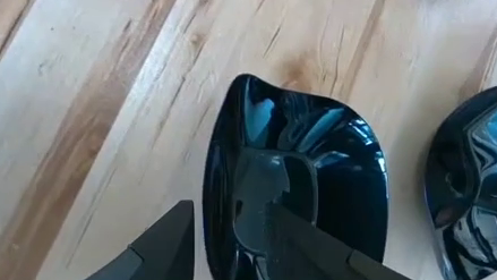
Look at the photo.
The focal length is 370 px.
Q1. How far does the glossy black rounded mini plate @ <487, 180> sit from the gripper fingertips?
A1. around 0.157 m

